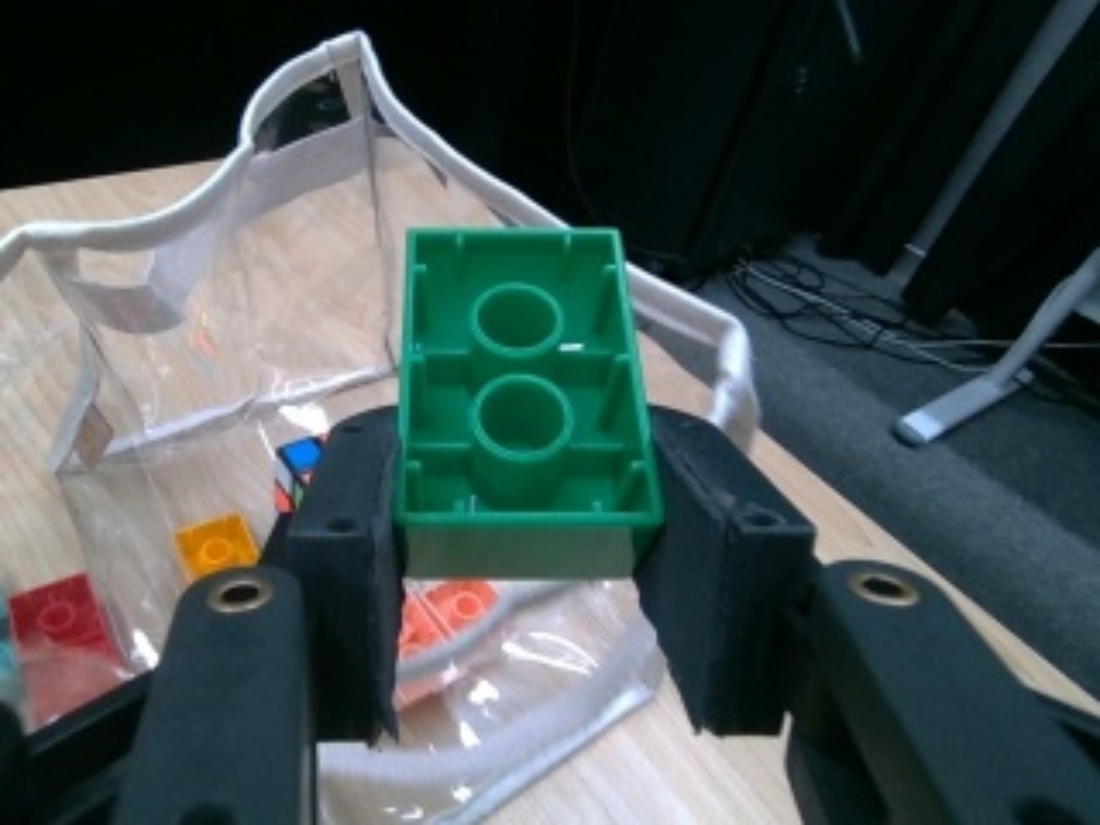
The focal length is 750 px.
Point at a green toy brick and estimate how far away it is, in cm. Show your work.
Location: (520, 403)
Opposite edges: (529, 228), (529, 579)
Span in pixels = 579 - 228 = 351 px
Physical span ≈ 4.7 cm
Distance = focal length · physical span / span in pixels = 750 · 4.7 / 351 = 10.0 cm
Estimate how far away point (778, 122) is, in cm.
147.8
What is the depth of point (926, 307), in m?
1.813
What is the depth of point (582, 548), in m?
0.088
